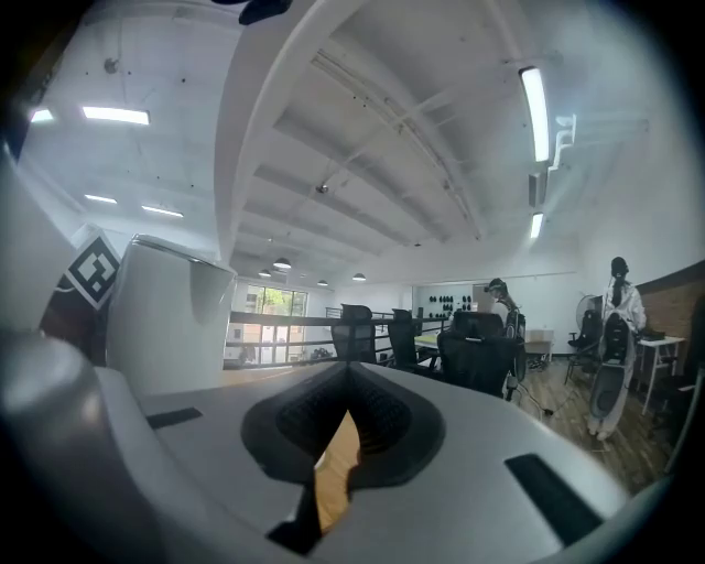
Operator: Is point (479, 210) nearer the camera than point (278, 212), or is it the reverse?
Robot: point (479, 210)
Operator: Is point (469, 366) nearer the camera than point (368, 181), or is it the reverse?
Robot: point (469, 366)
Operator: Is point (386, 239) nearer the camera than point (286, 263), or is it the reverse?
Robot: point (286, 263)
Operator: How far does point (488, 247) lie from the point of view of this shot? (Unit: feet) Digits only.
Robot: 13.6
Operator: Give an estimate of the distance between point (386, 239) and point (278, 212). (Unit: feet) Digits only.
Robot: 12.1
